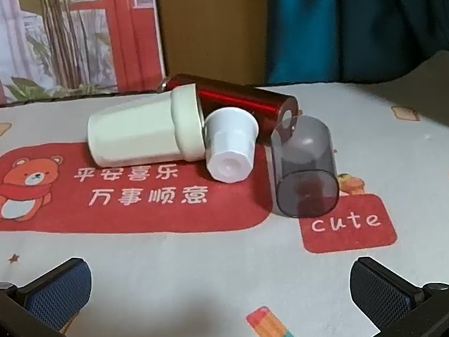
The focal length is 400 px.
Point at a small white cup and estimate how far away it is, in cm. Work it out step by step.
Pixel: (229, 129)
Endpoints: (231, 107), (231, 183)
Span in pixels = 183 - 107 = 76 px
Actual span ≈ 8.5 cm
Distance from the camera = focal length × actual span / span in pixels = 400 × 8.5 / 76 = 44.7 cm
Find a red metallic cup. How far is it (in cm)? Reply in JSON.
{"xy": [270, 108], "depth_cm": 46.2}
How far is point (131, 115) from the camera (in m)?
0.44
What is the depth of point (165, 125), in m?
0.43
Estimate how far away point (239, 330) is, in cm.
29.0
